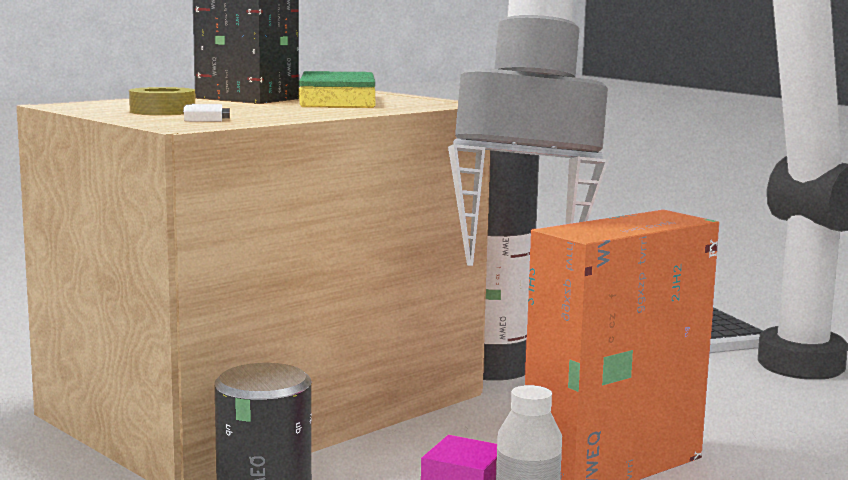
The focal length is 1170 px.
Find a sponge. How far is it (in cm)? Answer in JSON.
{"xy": [337, 89], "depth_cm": 107.6}
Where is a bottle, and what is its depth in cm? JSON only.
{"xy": [529, 438], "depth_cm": 86.3}
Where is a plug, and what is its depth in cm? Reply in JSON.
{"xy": [206, 113], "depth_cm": 95.5}
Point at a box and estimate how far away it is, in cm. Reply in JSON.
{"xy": [623, 339], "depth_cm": 94.4}
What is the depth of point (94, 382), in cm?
101.5
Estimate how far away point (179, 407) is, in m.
0.93
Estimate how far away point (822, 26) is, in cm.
115.8
